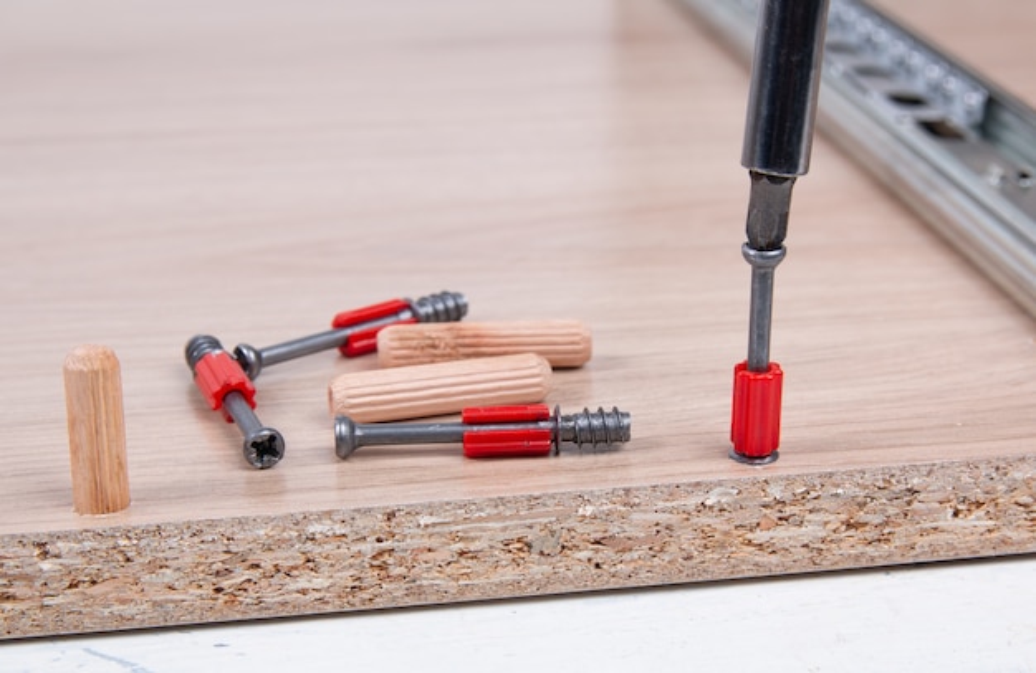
**Farther one, the spot at pixel 977,215 or the screw thread at 593,427?**
the spot at pixel 977,215

**Need depth of the wooden dowel at 439,387 from the camera. (in cm) Round it.**
37 centimeters

**From the camera's point of view, is the spot at pixel 379,452 or the spot at pixel 705,295 farther away?**
the spot at pixel 705,295

